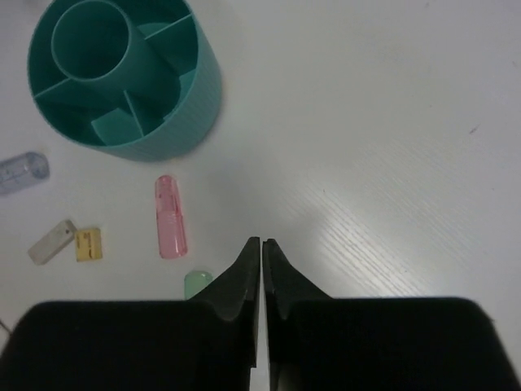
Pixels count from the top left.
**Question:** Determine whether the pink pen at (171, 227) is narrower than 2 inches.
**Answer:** yep

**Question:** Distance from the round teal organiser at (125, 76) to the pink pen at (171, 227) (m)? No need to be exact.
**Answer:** That's roughly 0.15 meters.

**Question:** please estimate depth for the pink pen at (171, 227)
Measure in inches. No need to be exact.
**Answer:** Its depth is about 13 inches.

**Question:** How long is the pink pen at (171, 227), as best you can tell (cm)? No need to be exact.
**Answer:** Probably 8 centimeters.

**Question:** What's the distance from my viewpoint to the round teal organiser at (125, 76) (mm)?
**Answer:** Maybe 239 millimeters.

